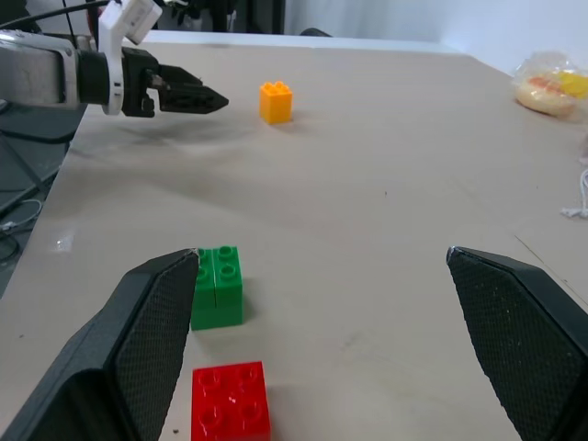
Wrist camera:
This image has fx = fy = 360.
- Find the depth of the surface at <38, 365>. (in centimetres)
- about 18.9 cm
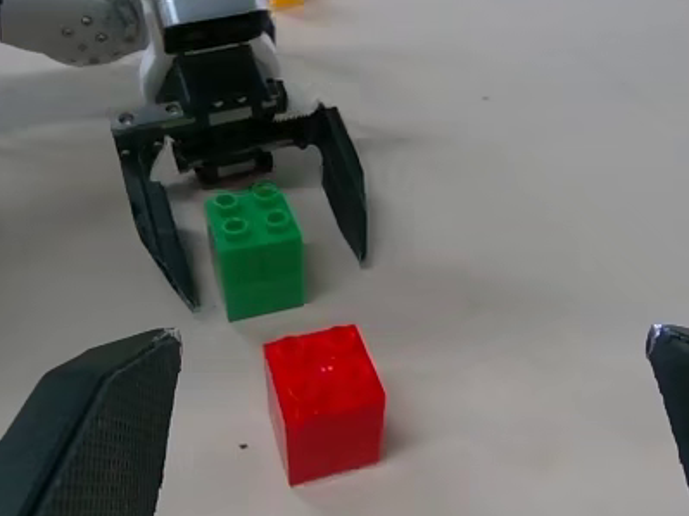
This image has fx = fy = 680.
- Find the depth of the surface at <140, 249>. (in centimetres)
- about 29.2 cm
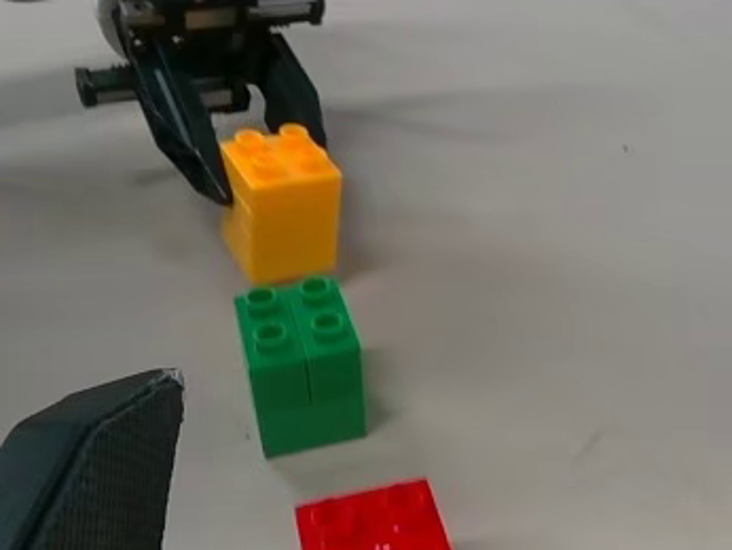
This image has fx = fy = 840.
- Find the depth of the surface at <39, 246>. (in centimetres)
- about 32.5 cm
